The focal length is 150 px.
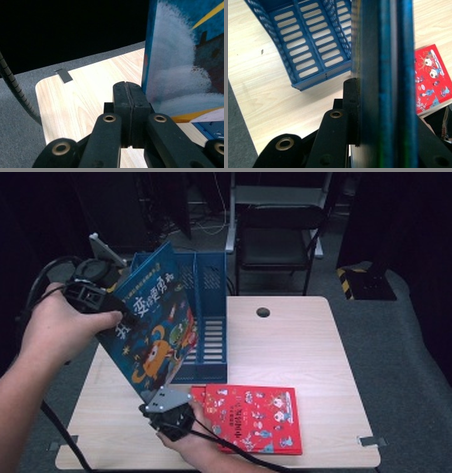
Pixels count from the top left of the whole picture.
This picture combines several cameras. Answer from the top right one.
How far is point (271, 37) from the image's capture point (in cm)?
35.7

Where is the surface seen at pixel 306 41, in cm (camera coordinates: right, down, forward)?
(-10.0, -12.8, 46.8)

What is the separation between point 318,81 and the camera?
449 millimetres

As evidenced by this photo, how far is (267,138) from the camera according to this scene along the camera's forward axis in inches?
16.97

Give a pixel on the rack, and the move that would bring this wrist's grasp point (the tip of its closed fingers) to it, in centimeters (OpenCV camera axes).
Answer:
(309, 42), offset (-10.8, -13.4, 35.6)

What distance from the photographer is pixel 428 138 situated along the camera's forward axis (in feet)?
0.195

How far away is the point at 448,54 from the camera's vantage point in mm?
489

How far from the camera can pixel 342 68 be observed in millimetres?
429

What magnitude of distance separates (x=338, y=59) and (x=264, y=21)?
8.40 inches

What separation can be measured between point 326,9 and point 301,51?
15.3 cm

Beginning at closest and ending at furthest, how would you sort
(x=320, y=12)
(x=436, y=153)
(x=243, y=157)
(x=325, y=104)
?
(x=436, y=153)
(x=325, y=104)
(x=320, y=12)
(x=243, y=157)

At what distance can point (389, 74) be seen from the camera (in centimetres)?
4.4

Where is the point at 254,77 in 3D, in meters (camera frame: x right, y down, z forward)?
(-0.244, -0.019, 0.449)

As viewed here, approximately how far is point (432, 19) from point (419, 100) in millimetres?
294

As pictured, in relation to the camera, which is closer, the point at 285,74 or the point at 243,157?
the point at 285,74

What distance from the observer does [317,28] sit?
47.6cm

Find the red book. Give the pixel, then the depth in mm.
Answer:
(431, 76), 441 mm

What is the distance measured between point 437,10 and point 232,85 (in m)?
0.698

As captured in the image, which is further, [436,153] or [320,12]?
[320,12]
